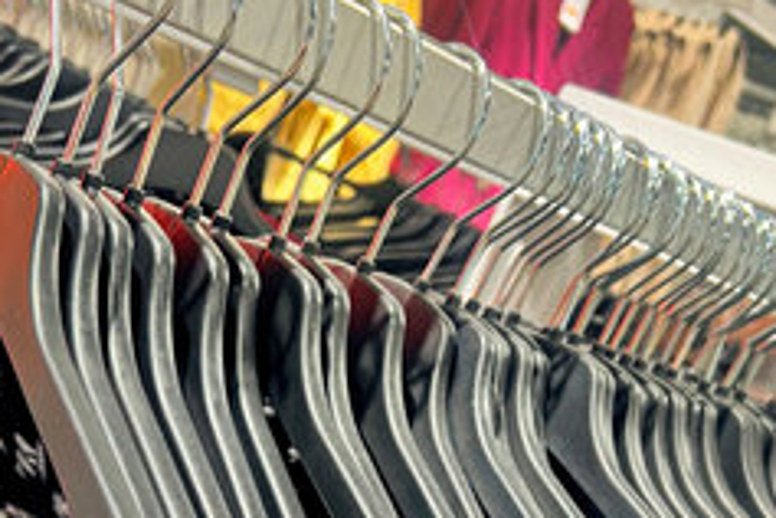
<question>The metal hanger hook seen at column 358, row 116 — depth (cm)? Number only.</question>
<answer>94.3</answer>
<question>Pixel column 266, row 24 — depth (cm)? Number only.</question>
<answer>91.2</answer>
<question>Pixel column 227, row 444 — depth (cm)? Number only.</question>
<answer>81.7</answer>
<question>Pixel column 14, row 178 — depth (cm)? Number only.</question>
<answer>80.6</answer>
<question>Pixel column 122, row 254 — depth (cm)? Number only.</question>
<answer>81.5</answer>
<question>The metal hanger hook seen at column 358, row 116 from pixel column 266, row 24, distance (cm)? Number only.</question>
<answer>6.1</answer>
